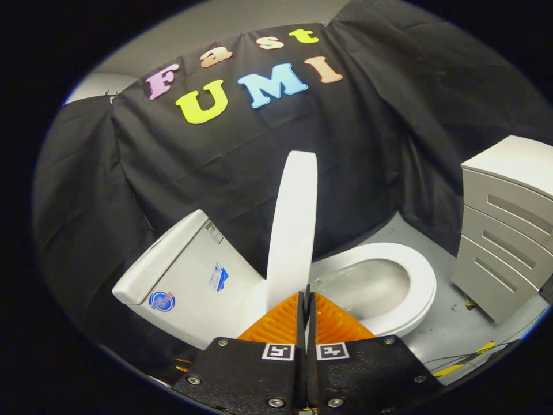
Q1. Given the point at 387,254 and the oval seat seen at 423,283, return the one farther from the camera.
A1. The point at 387,254.

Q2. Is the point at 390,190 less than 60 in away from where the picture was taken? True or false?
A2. True.

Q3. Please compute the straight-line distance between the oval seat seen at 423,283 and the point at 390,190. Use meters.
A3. Roughly 1.004 m.

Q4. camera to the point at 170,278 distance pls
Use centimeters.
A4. Roughly 26.9 cm.

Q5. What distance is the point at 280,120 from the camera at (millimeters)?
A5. Roughly 971 mm.

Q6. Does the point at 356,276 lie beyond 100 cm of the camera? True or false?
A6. False.

